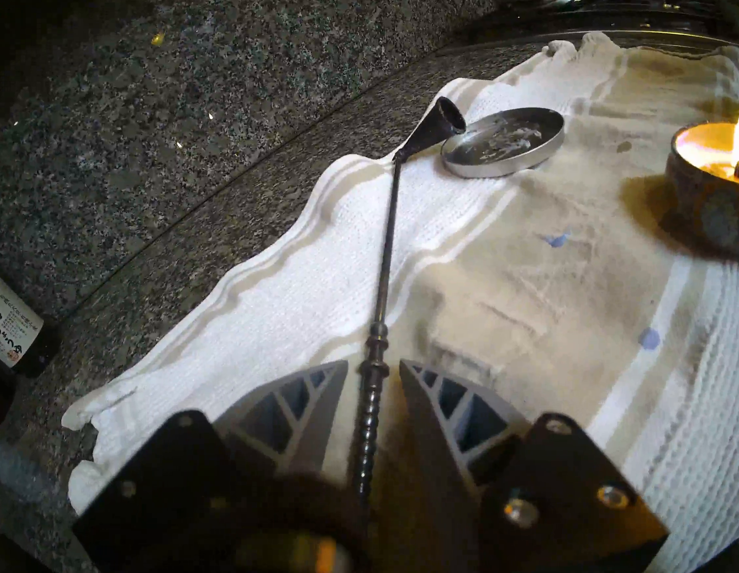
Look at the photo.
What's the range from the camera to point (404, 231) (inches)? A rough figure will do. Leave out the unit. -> 7
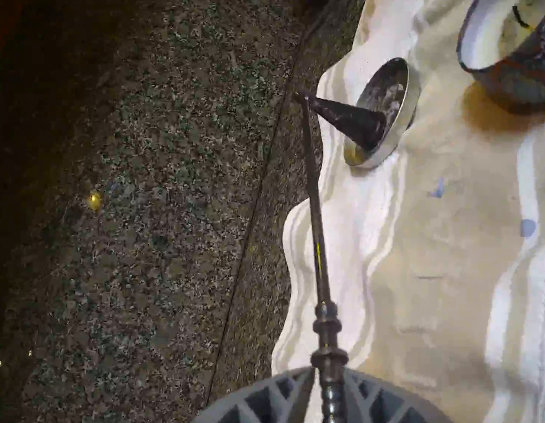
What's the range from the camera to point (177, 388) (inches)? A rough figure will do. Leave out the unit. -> 19
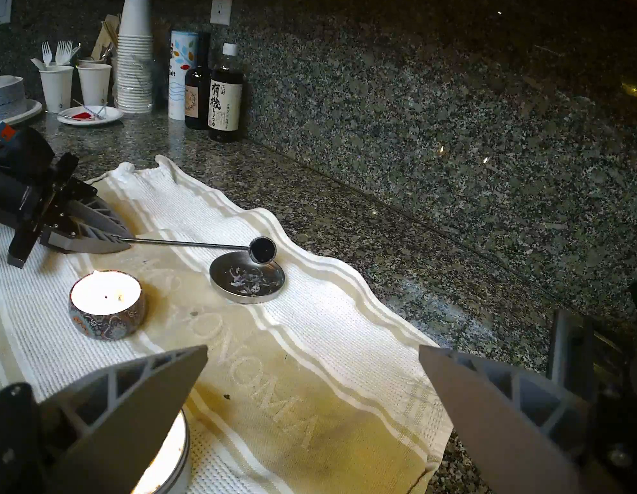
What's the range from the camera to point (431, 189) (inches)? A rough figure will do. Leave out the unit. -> 22
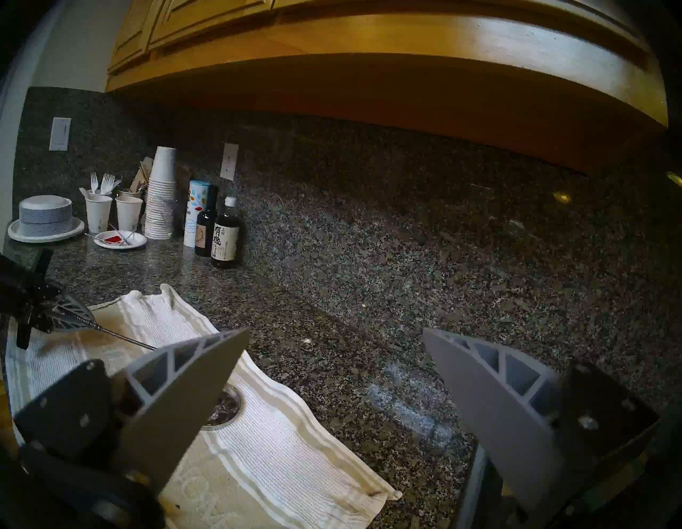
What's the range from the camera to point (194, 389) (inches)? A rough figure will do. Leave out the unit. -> 3
